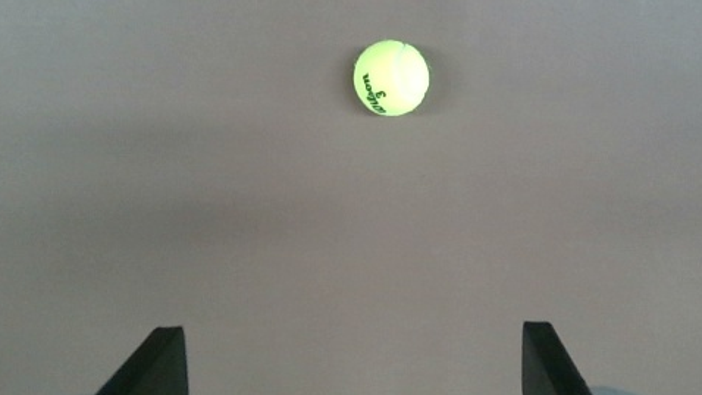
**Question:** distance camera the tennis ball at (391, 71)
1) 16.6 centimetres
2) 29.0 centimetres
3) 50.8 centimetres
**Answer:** 3)

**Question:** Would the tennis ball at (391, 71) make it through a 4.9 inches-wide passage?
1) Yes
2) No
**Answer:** 1)

